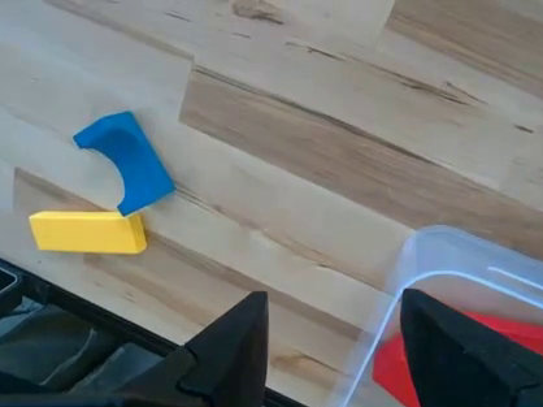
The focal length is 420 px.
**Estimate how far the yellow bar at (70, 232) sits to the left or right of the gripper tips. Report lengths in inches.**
7.3 left

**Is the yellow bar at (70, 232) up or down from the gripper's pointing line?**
down

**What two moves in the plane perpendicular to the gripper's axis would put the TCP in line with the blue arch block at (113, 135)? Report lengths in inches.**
5.1 left and 0.8 up

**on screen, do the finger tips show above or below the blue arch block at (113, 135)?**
below

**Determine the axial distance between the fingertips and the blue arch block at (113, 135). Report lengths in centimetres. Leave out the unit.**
18.1

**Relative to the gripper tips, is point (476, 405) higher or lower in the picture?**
lower

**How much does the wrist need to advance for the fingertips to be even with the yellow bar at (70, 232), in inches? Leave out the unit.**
8.1

